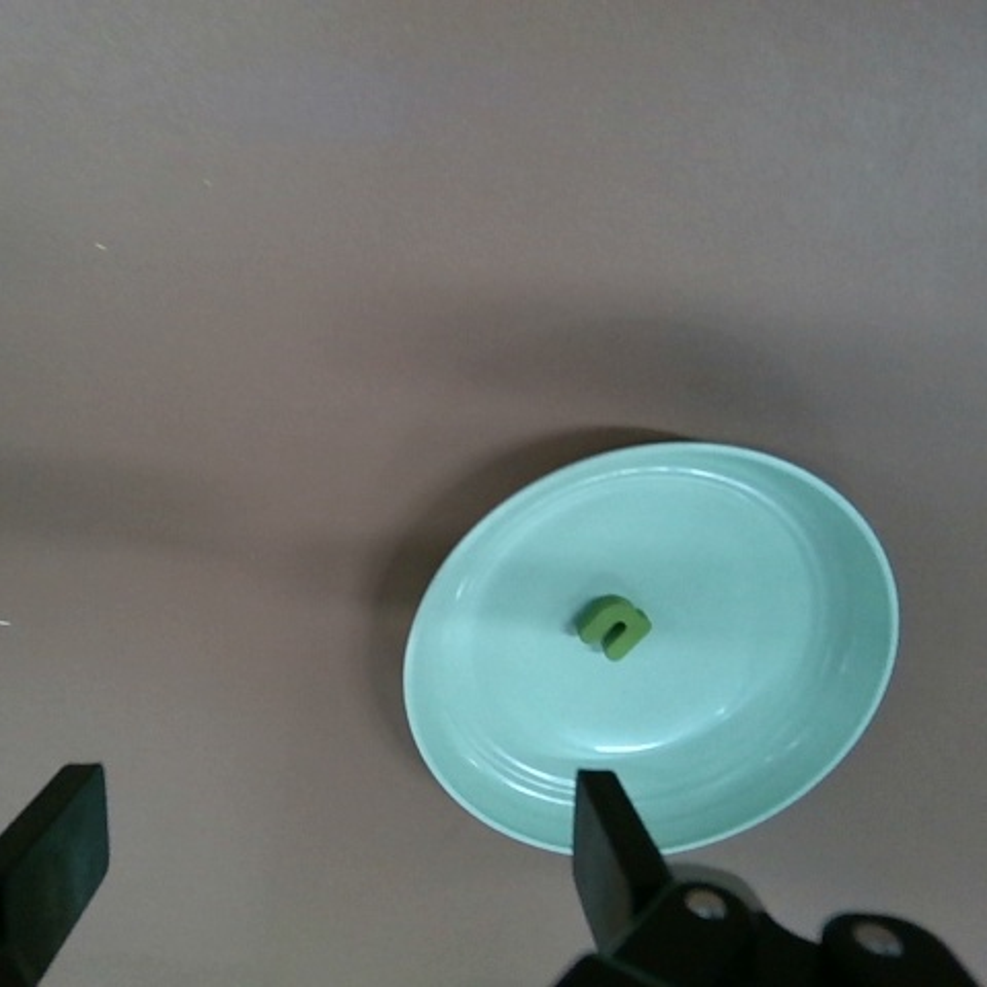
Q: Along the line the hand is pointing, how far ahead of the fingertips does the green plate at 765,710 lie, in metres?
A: 0.178 m.
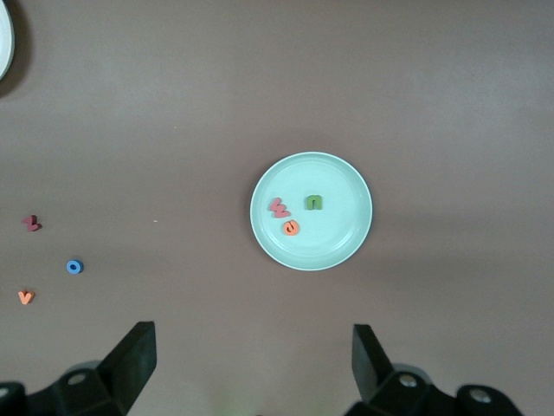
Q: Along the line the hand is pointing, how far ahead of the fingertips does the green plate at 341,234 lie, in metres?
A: 0.405 m.
